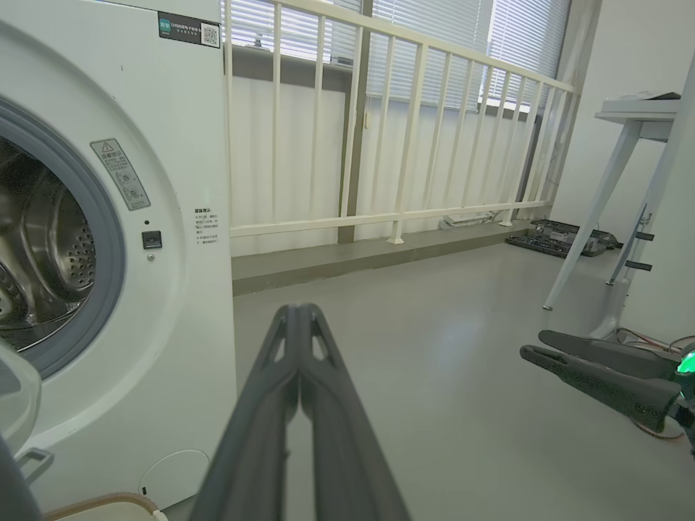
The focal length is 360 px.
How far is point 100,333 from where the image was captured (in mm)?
404

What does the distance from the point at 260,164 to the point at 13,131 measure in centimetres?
108.9

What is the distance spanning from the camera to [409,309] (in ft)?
4.341

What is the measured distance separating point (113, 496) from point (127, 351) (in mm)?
192

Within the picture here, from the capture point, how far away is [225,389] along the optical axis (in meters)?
0.522

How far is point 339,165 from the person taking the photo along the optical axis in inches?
61.34

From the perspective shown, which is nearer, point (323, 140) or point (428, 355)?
point (428, 355)

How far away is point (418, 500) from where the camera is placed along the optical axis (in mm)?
630

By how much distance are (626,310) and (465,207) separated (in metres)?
0.941

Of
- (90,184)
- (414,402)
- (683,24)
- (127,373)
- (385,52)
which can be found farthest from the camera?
(683,24)

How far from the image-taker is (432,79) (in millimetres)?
1554

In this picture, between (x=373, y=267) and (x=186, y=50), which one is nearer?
(x=186, y=50)

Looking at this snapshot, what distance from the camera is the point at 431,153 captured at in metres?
1.693

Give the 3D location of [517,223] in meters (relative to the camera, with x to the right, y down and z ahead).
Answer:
(1.007, -0.218, 2.232)

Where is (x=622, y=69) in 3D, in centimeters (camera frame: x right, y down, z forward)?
(141.3, -98.4, 189.7)

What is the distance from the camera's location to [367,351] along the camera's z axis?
1051 mm

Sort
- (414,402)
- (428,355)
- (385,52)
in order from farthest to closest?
(385,52)
(428,355)
(414,402)

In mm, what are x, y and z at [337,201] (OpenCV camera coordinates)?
(-50, -267, 1626)

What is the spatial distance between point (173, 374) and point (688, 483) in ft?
3.195

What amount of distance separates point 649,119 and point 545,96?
108.8cm

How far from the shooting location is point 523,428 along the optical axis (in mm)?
822

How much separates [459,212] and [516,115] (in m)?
0.584

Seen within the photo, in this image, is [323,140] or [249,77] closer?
[249,77]
